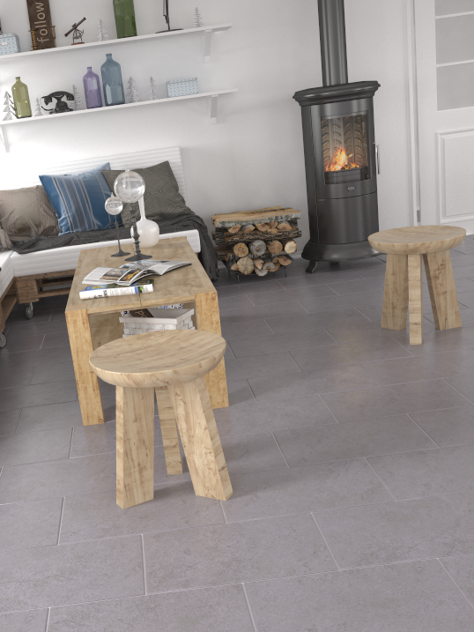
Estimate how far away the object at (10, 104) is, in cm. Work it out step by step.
Edge pixels: (7, 90), (6, 120)
Actual size ≈ 20.5 cm
Apparent size = √((7 − 6)² + (120 − 90)²) = 30 px
Focal length ≈ 780 px
Distance from the camera = focal length × actual size / apparent size = 780 × 20.5 / 30 = 533.0 cm
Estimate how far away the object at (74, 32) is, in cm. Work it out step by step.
Edge pixels: (82, 18), (82, 43)
Actual size ≈ 17.1 cm
Apparent size = 43 − 18 = 25 px
Distance from the camera = focal length × actual size / apparent size = 780 × 17.1 / 25 = 533.5 cm
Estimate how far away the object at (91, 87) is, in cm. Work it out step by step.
Edge pixels: (89, 66), (94, 108)
Actual size ≈ 28.4 cm
Apparent size = √((94 − 89)² + (108 − 66)²) = 42 px
Distance from the camera = focal length × actual size / apparent size = 780 × 28.4 / 42 = 527.4 cm
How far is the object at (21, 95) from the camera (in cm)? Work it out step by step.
Edge pixels: (17, 76), (24, 117)
Actual size ≈ 28.2 cm
Apparent size = √((24 − 17)² + (117 − 76)²) = 42 px
Distance from the camera = focal length × actual size / apparent size = 780 × 28.2 / 42 = 523.7 cm
